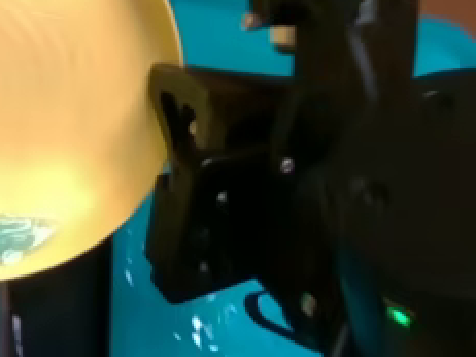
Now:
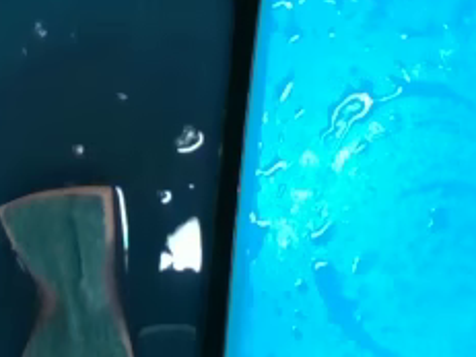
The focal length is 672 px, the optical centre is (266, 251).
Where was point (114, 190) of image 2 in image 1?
hidden
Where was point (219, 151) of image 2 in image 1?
hidden
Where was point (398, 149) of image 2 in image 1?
hidden
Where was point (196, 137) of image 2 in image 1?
hidden
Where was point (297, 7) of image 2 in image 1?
hidden
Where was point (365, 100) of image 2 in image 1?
hidden
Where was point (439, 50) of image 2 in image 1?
hidden
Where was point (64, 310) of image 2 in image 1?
out of view
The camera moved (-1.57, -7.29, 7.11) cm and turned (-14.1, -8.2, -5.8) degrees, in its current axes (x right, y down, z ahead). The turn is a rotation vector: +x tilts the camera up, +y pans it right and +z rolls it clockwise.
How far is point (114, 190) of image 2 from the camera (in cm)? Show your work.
Same point in image 1: hidden, so can't triangulate
Estimated depth ~ 34.5 cm
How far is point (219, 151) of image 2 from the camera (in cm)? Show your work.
Same point in image 1: hidden, so can't triangulate
Estimated depth ~ 35.5 cm
